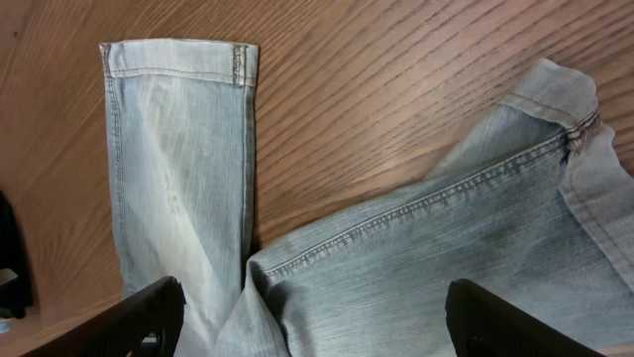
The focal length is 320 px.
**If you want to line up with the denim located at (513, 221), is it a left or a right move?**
Right.

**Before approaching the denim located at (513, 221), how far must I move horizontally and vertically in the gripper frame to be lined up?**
12.9 centimeters to the right, 4.1 centimeters down.

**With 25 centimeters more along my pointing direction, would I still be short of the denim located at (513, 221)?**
No.

